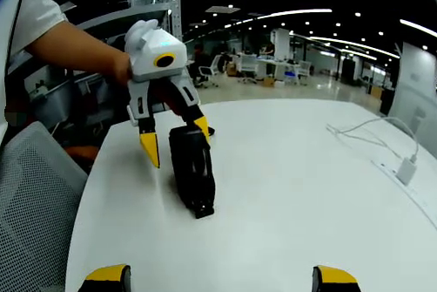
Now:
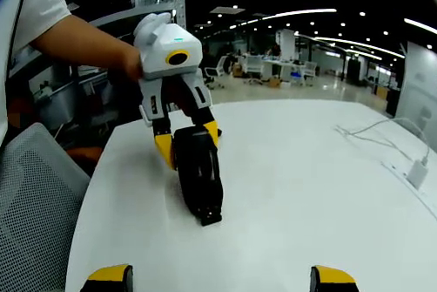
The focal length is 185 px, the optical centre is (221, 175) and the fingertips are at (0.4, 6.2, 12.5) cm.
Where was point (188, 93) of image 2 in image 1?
[177, 93]
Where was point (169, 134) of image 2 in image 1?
[153, 133]
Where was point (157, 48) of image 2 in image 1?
[146, 52]
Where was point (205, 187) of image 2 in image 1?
[199, 183]
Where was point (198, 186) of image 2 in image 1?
[191, 181]
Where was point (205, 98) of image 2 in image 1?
[193, 97]
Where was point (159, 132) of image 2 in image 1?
[144, 131]
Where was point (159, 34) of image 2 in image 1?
[148, 39]
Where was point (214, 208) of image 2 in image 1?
[207, 202]
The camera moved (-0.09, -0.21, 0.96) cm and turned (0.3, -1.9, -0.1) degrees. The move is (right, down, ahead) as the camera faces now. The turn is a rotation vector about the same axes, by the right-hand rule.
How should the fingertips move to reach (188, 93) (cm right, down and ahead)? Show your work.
In image 1: (177, 93)
Lens distortion: small
Corrected for the turn = (177, 93) rotated by (-0.3, 1.9, 0.1) degrees = (184, 95)
Shift in x = 184 - 188 = -4 px, too small to triangulate
Depth by eye: about 23.7 cm
Right of the camera: about -4.7 cm
Down from the camera: about -11.4 cm
Offset = (right, down, depth) - fingertips = (-4.7, -11.4, 23.7) - (0.4, 6.2, 12.5) = (-5.1, -17.6, 11.2) cm
Would the fingertips close on that exact spot? no
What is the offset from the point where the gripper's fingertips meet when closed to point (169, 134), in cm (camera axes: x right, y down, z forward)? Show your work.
In image 1: (153, 133)
Lens distortion: small
Corrected for the turn = (153, 133) rotated by (-0.3, 1.9, 0.1) degrees = (160, 134)
Shift in x = 160 - 169 = -9 px, too small to triangulate
Depth by eye: about 22.1 cm
Right of the camera: about -6.6 cm
Down from the camera: about -5.1 cm
Offset = (right, down, depth) - fingertips = (-6.6, -5.1, 22.1) - (0.4, 6.2, 12.5) = (-7.0, -11.3, 9.6) cm
Would the fingertips close on that exact spot? no
